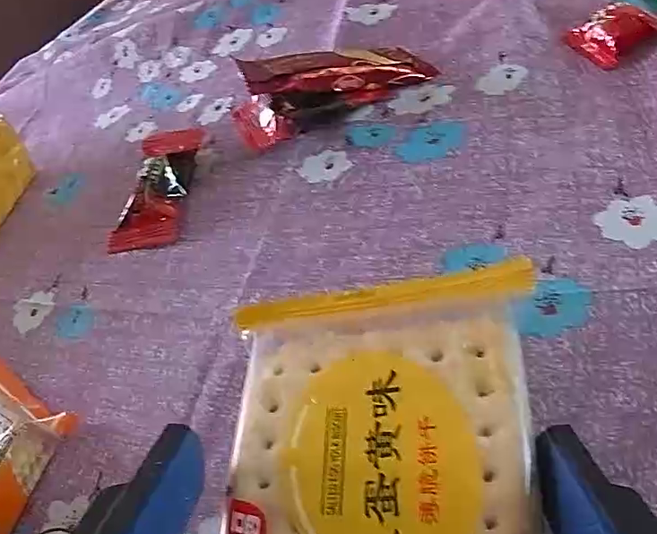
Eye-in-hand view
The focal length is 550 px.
> camera to the spot at 272,295 distance pls
175 millimeters
> Need depth of the spot at 97,164 from the camera.
278 millimeters
> What is the depth value of the spot at 172,332?
179 millimeters
> Tell me the distance from the viewpoint to the spot at 160,156.
229 millimeters
> Determine whether the spot at 234,203 or the spot at 80,374 is closer to the camera.
The spot at 80,374
> what depth is the spot at 222,351 at
167 millimeters
